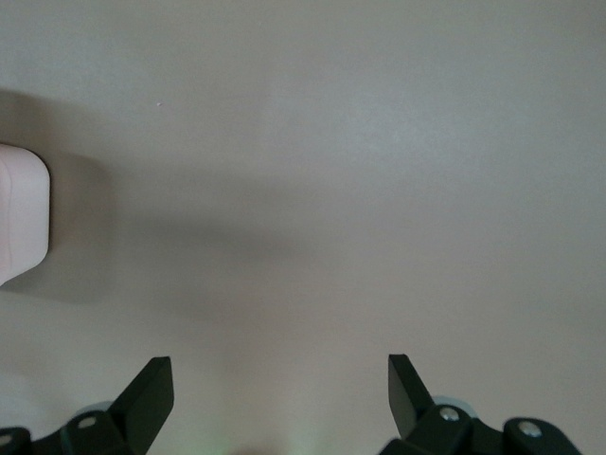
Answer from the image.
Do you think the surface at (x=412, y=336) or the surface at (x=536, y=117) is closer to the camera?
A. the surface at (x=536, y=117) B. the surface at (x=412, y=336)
A

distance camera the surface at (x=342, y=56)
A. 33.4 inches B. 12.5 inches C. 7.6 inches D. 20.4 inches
D

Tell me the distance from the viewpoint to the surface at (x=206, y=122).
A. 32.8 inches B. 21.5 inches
B

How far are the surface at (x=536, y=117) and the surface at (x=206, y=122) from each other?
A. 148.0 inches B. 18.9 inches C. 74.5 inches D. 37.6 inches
B

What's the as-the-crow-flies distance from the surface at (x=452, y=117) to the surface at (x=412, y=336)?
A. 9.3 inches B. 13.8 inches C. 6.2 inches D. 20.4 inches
B

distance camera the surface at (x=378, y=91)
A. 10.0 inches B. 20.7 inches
B

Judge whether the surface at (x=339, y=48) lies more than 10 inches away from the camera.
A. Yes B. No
A

